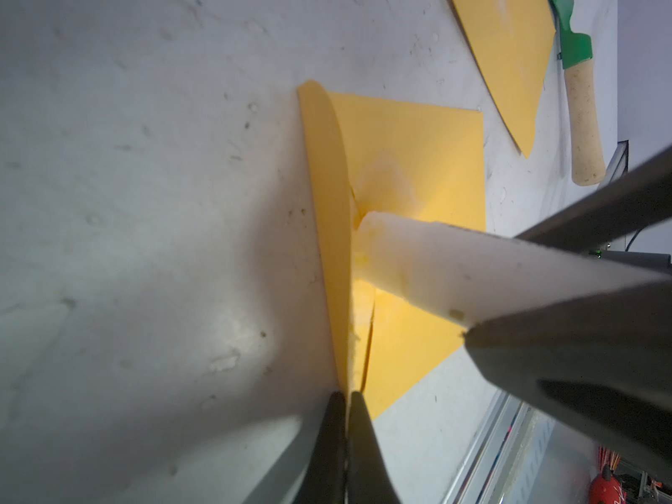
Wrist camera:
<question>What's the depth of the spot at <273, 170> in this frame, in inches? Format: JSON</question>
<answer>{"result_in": 3}</answer>
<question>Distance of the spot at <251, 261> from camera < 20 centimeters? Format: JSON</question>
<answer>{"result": true}</answer>
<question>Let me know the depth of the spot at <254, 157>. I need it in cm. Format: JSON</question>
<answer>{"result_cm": 7}</answer>
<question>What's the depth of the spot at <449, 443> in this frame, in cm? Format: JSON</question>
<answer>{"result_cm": 15}</answer>
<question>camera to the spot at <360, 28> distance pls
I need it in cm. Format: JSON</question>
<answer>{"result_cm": 9}</answer>
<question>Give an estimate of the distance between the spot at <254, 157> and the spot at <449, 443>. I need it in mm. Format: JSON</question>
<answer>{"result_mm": 165}</answer>
